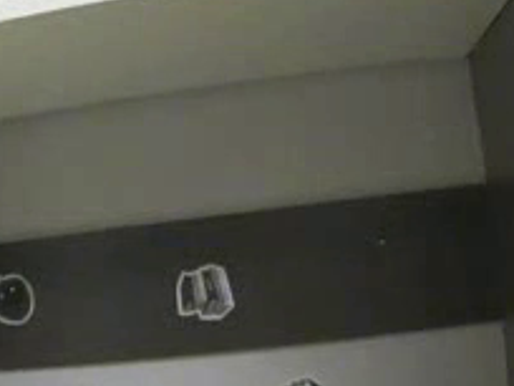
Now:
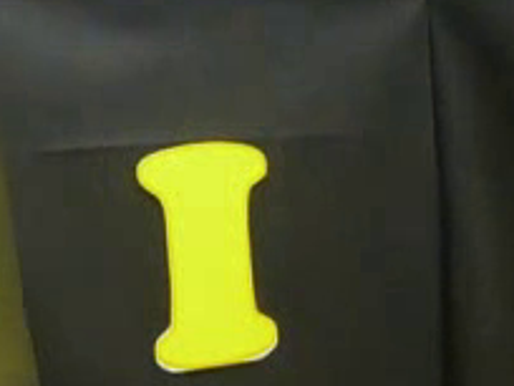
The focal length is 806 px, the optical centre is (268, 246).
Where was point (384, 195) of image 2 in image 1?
out of view
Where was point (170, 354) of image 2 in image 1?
out of view
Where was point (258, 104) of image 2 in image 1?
out of view
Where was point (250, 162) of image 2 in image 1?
out of view
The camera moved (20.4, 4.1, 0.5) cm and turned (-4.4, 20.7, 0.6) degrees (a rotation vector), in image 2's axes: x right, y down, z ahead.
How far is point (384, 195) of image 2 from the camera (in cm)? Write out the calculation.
Same point in image 1: out of view, so can't triangulate
Depth ≈ 116.5 cm
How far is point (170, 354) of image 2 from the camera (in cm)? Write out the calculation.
Same point in image 1: out of view, so can't triangulate
Depth ≈ 106.4 cm
